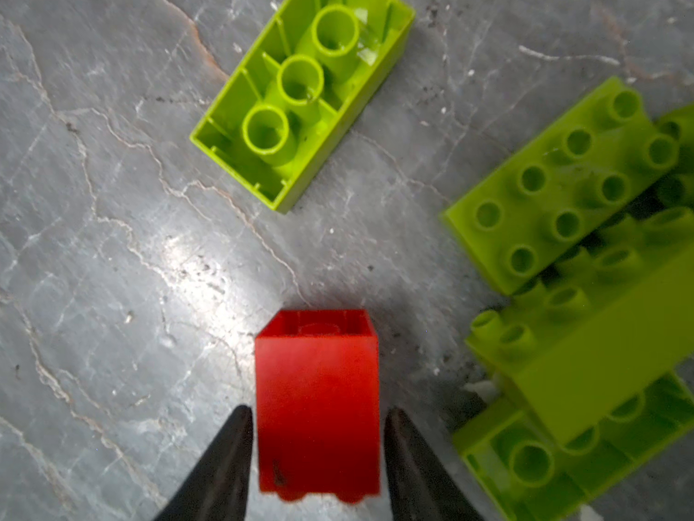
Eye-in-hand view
- If you stood in front of the camera looking at it, would the lime green brick near (590, 334) be on your left?
- Yes.
- Does the lime green brick near (590, 334) appear somewhere other than left of the photo's centre?
- Yes.
- Placing a thin print of this photo face up on a lightbox and looking down, which side would the green lego near (602, 153) appear on: left or right?
- Right.
- A horizontal line sweeps down the photo from the top edge. Which of the green lego near (602, 153) or the lime green brick near (590, 334) does it touch first?
- The green lego.
